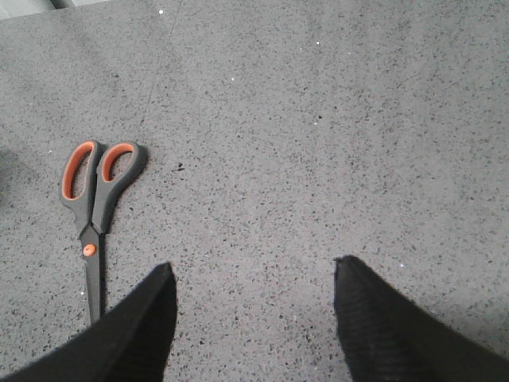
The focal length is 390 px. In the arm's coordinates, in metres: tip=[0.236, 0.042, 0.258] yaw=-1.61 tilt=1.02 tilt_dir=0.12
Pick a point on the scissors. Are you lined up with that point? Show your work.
Scissors: pixel (92, 207)
Going straight down, the gripper lands at: (324, 378)
Offset right in the image ~ -0.180 m
Offset up in the image ~ 0.143 m
Image right, in the arm's axes = (cos(yaw), sin(yaw)) = (cos(-1.61), sin(-1.61)) = (-0.039, -0.999)
Image up, in the arm's axes = (-sin(yaw), cos(yaw)) = (0.999, -0.039)
Move = offset right * image right + offset up * image up = -0.180 * (-0.039, -0.999) + 0.143 * (0.999, -0.039) = (0.150, 0.174) m
Goal = tip + move = (0.236, 0.042) + (0.150, 0.174) = (0.386, 0.216) m
Length of the move = sqrt(0.150**2 + 0.174**2) = 0.230 m
Lined up (within 0.02 m)? 0.230 >= 0.02, so no
